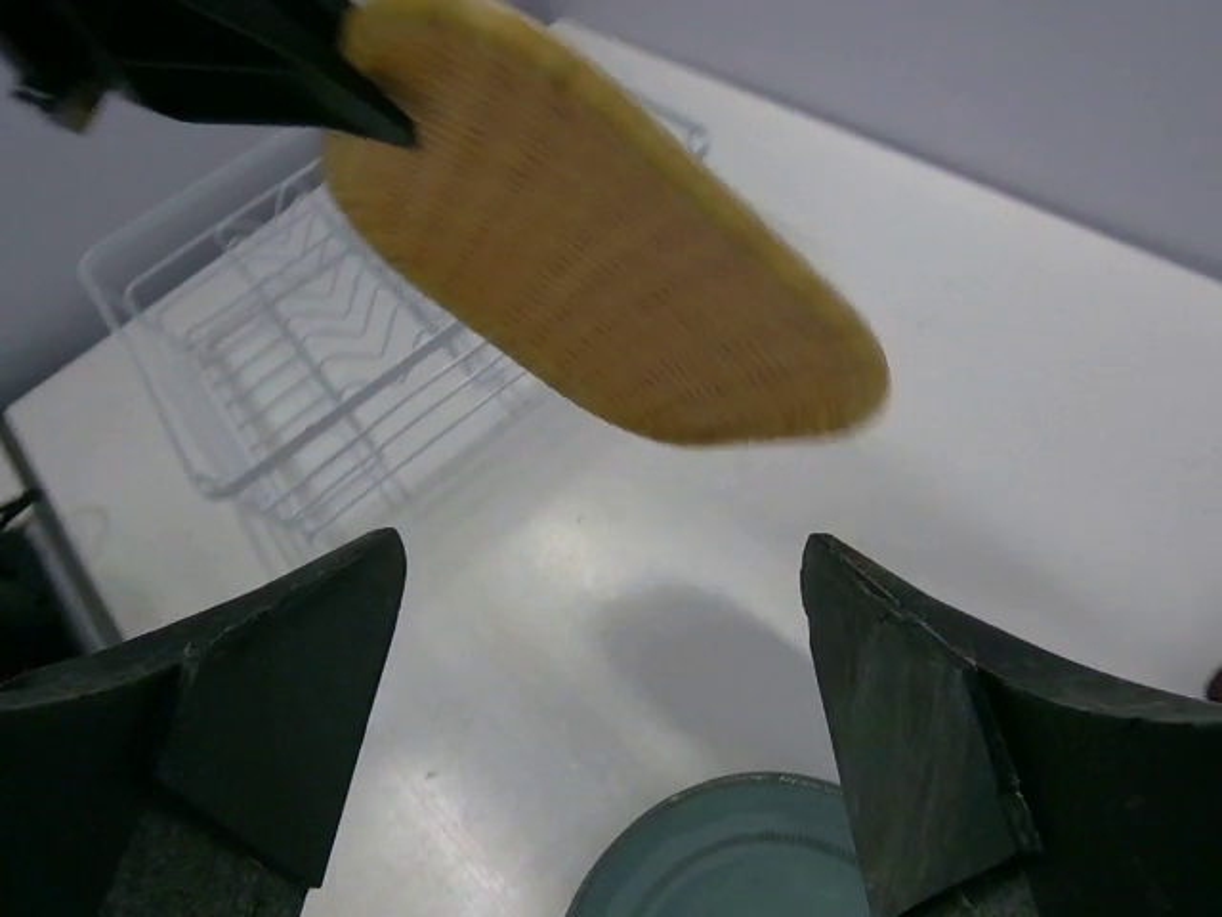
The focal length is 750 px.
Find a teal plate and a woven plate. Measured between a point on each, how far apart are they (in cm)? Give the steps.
Teal plate: at (757, 845), depth ≈ 37.5 cm
Woven plate: at (545, 211), depth ≈ 23.1 cm
Offset in the image plane ≈ 28.7 cm
Depth offset = 37.5 - 23.1 = 14.4 cm
Total distance = √(offset in the image plane² + depth offset²) = √(28.7² + 14.4²) = 32.1 cm
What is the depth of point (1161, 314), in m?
0.501
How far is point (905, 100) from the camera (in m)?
0.595
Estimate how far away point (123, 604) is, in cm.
54.0
